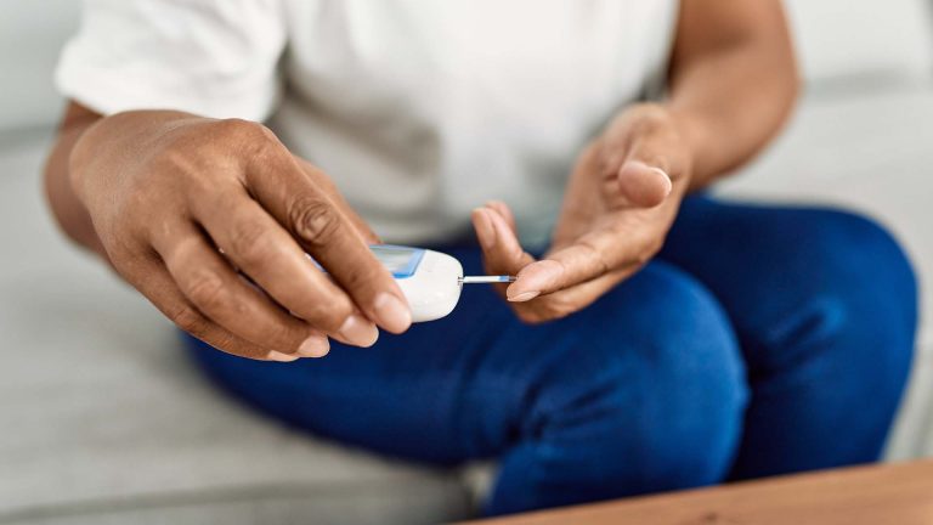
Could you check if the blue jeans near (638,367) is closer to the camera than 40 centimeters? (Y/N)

N

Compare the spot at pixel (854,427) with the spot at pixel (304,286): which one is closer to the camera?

The spot at pixel (304,286)

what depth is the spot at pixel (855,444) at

~86.9 centimeters

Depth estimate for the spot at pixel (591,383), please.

~77.7 centimeters

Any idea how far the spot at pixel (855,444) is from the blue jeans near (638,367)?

~17.0 centimeters

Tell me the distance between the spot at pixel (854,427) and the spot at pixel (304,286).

~41.9 centimeters

